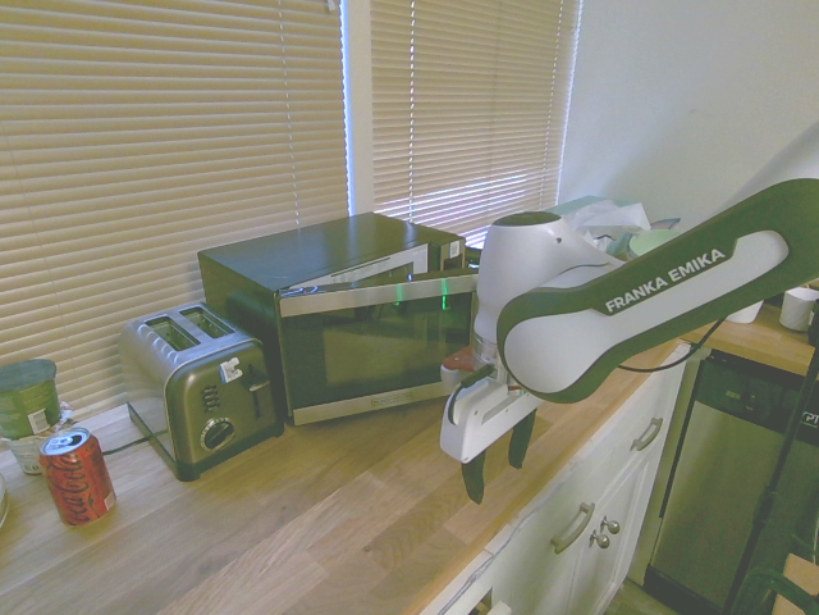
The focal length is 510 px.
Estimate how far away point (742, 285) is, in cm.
32.3
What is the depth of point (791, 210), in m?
0.302
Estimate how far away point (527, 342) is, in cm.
40.6
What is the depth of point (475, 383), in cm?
53.6
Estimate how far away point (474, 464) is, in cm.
58.7
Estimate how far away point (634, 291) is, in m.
0.358
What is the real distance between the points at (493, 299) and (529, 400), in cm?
16.2
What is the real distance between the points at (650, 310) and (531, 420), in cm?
32.8
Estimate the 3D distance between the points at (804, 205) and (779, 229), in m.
0.018
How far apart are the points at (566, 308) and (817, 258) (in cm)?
15.3
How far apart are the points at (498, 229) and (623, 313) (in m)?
0.172
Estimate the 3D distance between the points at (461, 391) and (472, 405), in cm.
1.8
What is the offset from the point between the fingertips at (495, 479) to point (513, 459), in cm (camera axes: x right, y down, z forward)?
2.8, -2.0, 2.3
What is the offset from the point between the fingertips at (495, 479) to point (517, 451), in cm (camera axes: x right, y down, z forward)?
3.1, -3.2, 1.4
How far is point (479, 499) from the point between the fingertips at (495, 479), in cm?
5.1
